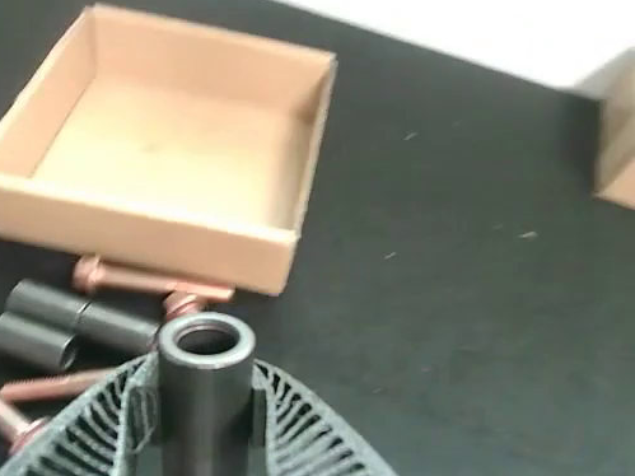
The width across the cardboard box works out to sixteen centimetres.
Checking the cardboard box against the sleeve, the farther from the camera turns out to be the cardboard box.
